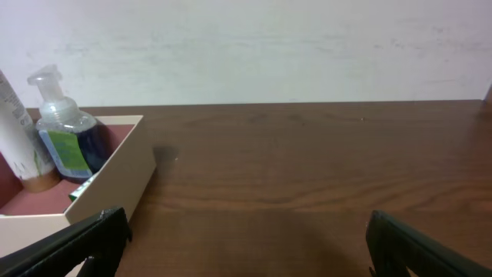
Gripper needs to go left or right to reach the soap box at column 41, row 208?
Left
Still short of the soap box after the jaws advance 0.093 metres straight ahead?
Yep
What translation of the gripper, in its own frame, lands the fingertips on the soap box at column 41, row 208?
0.273 metres to the left, 0.154 metres down, 0.188 metres forward
